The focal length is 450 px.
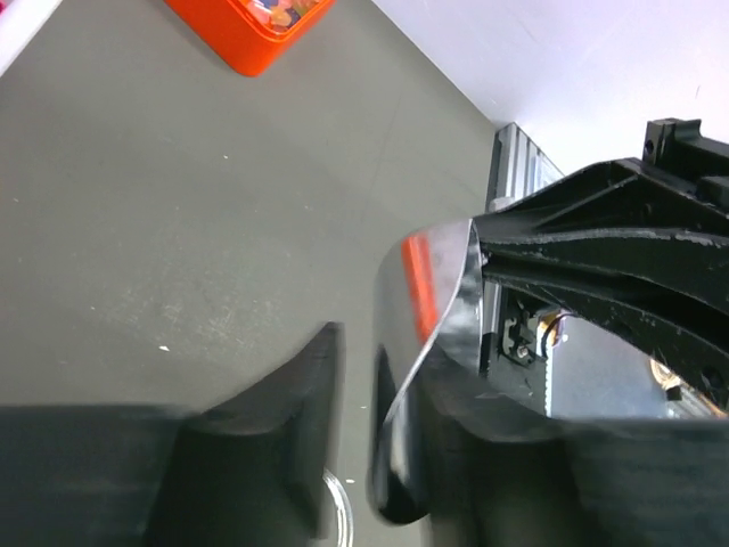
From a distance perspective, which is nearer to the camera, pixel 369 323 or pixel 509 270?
pixel 509 270

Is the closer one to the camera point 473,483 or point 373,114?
point 473,483

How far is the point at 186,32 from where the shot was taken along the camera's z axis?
1.275 ft

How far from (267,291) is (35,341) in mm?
159

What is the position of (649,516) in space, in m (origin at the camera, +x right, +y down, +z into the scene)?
(0.018, 0.016, 0.029)

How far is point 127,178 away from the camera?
323mm

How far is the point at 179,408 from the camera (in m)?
0.30

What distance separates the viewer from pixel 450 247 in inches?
5.97

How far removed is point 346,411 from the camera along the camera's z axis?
389mm

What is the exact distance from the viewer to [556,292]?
17.7 cm

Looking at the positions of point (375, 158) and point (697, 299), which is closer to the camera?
point (697, 299)

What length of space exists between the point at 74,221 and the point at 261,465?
1.023ft

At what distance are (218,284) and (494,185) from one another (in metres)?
0.46

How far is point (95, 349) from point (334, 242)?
0.22 meters

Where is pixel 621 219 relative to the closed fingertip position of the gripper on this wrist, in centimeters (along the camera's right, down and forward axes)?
(10.0, -4.1, 2.8)

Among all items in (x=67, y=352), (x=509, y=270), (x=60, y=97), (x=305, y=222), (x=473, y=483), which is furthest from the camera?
(x=305, y=222)

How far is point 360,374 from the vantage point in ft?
1.34

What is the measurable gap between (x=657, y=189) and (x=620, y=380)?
0.69 meters

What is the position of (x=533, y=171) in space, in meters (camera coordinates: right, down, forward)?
(0.271, -0.171, 0.736)

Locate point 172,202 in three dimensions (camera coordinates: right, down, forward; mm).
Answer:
(-152, -55, 340)

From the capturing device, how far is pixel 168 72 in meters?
0.37

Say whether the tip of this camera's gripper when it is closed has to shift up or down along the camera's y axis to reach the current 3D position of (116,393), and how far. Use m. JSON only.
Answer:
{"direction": "down", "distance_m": 0.057}

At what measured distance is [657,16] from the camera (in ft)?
1.86

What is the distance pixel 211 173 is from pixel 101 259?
0.11m

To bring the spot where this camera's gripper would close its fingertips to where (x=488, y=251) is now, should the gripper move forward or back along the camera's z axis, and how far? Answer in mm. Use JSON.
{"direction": "forward", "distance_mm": 38}

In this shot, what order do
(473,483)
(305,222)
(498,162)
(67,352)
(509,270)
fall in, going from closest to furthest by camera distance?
1. (473,483)
2. (509,270)
3. (67,352)
4. (305,222)
5. (498,162)

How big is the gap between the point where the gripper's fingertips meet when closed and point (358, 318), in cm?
27.7
